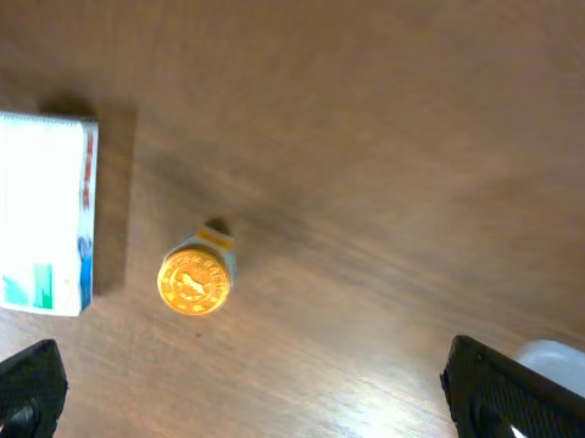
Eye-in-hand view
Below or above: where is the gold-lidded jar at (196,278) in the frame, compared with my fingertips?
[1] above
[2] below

[1]

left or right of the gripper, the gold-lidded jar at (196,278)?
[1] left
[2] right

[1]

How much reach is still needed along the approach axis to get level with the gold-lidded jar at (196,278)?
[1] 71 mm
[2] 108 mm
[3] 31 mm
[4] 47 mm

[2]

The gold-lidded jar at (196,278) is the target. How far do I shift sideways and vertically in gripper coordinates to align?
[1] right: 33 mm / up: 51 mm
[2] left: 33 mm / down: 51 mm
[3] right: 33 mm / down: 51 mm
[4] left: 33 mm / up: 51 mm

[2]

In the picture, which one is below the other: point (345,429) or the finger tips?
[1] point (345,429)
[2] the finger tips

[1]

